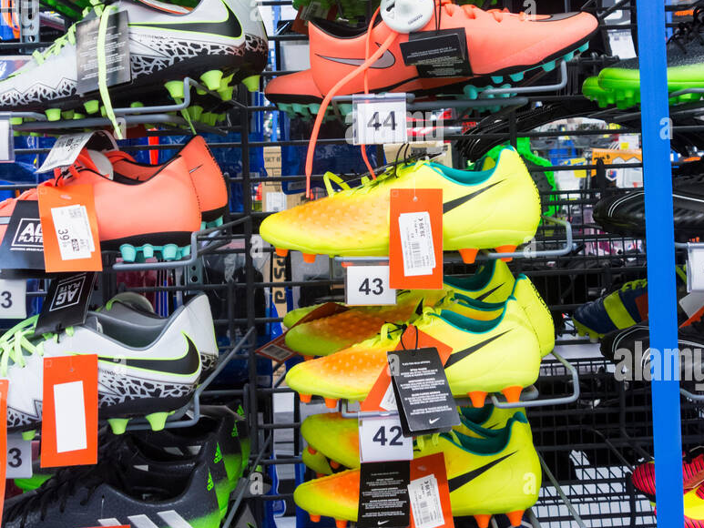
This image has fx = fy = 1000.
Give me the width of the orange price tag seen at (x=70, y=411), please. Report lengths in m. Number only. 0.05
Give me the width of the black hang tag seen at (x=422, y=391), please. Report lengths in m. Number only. 0.05
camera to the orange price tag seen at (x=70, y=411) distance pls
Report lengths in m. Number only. 0.85
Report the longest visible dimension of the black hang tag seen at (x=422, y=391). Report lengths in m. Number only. 0.07
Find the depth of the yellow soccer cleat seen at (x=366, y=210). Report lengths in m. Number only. 0.91
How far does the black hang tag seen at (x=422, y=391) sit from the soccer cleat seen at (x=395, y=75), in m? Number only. 0.28
